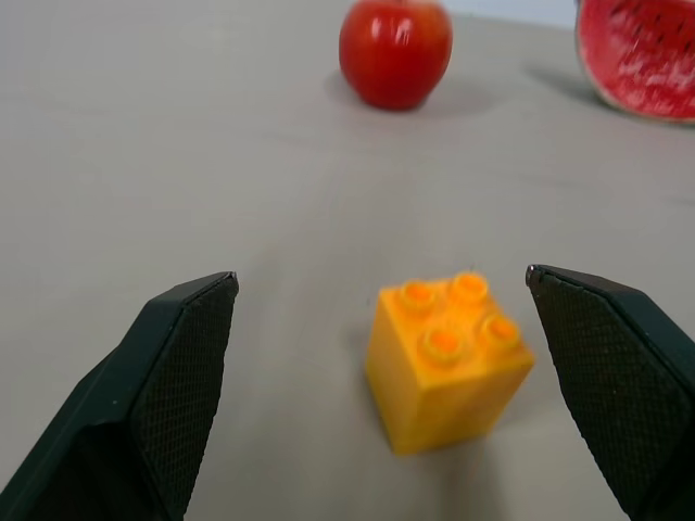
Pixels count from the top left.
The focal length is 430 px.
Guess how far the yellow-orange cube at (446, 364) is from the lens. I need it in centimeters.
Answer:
9.6 cm
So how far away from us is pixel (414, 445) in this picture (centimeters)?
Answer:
11.2 cm
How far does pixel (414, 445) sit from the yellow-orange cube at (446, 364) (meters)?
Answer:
0.030 m
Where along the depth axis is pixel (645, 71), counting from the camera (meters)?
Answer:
0.291 m
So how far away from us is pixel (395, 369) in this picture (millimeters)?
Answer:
107 mm
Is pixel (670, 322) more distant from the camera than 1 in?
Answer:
yes
